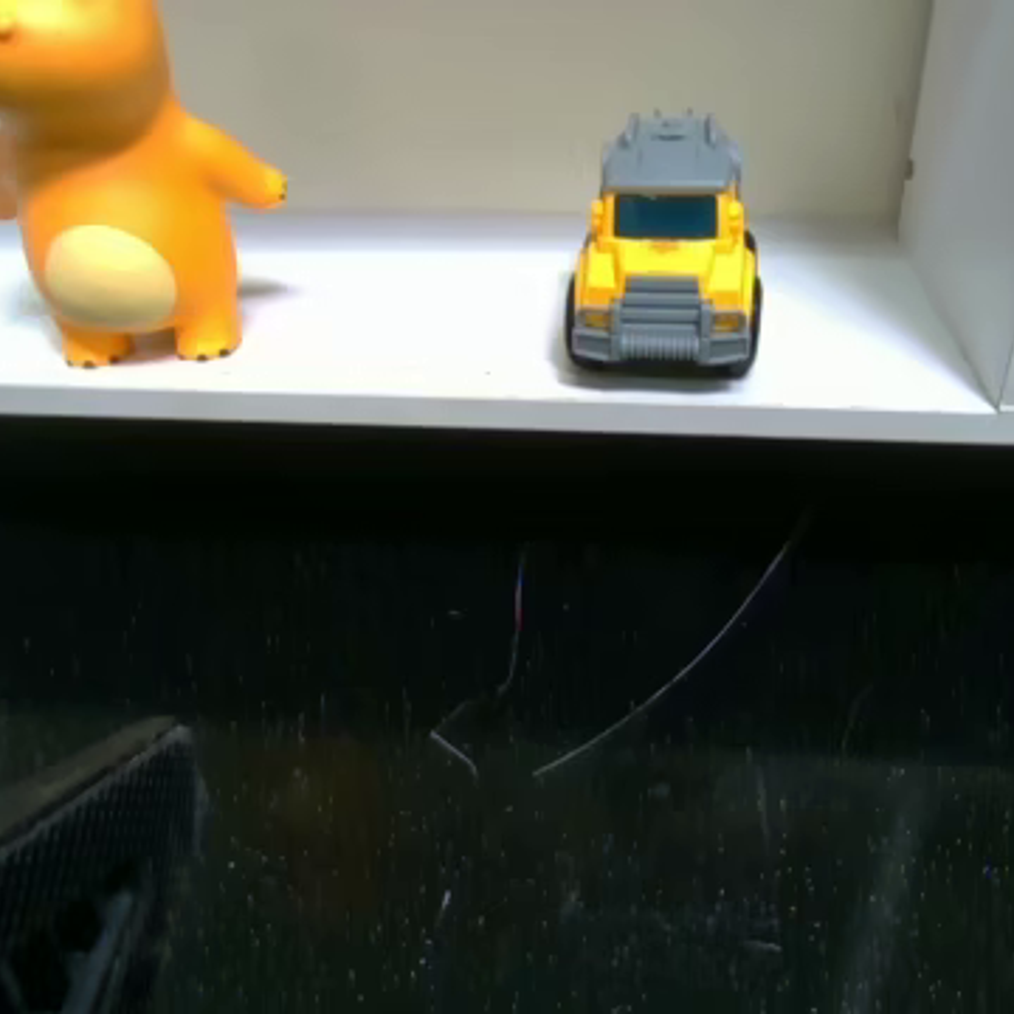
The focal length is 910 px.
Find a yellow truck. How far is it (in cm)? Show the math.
Location: (663, 252)
Opposite edges: (659, 366), (676, 113)
Apparent size = sqrt((676 - 659)**2 + (366 - 113)**2) = 254 px
Physical size ~ 8.2 cm
Distance = focal length * physical size / apparent size = 910 * 8.2 / 254 = 29.4 cm
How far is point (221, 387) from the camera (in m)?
0.310
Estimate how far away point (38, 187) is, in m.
0.286
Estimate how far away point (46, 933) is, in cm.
7.3
